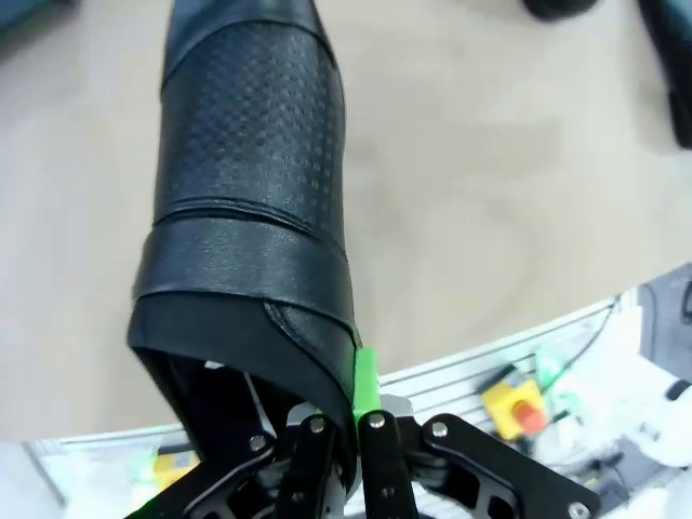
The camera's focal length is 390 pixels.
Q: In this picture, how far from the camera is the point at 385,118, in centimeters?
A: 30.1 centimeters
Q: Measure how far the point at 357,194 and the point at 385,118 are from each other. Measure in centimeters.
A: 6.6 centimeters
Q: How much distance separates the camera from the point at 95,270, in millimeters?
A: 290 millimeters
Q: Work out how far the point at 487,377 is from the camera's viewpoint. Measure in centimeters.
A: 53.6 centimeters
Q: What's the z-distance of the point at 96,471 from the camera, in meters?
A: 0.450 meters
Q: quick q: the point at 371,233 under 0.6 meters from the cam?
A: yes
